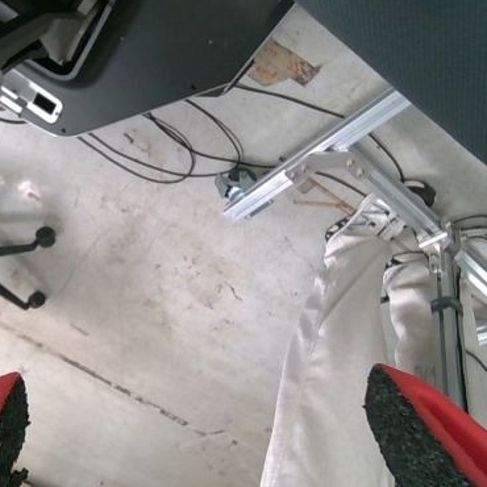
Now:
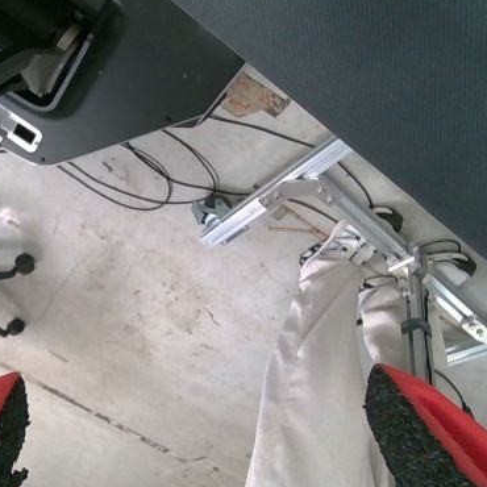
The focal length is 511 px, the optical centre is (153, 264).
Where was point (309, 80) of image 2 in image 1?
[376, 28]
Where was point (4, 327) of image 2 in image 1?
[25, 299]
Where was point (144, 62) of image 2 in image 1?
[168, 27]
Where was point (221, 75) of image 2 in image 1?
[249, 41]
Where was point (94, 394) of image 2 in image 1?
[114, 367]
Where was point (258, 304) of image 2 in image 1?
[281, 280]
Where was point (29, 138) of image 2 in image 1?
[49, 109]
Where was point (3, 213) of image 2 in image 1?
[23, 186]
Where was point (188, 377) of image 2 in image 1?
[209, 351]
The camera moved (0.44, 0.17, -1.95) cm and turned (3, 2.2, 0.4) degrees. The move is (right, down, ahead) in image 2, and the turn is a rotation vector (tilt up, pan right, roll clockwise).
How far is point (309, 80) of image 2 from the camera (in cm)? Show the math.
In image 1: (376, 28)
Lens distortion: small
Without the rotation = (376, 28) rotated by (-3, -2.2, -0.4) degrees = (347, 62)
Shift in x = 347 - 309 = 38 px
Pixels from centre = 347 - 153 = 194 px
Depth = (focal length · move right - pixels from centre · move ahead) / shift = (511 · 0.44 - 194 · (-1.95)) / 38 = (224.84 - (-378.3)) / 38 = 603.14 / 38 = 15.9 cm
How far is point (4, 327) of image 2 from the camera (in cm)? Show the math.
In image 1: (25, 299)
Lens distortion: small
Without the rotation = (25, 299) rotated by (-3, -2.2, -0.4) degrees = (4, 327)
Shift in x = 4 - 4 = 0 px, too small to triangulate
Depth ≈ 220.1 cm
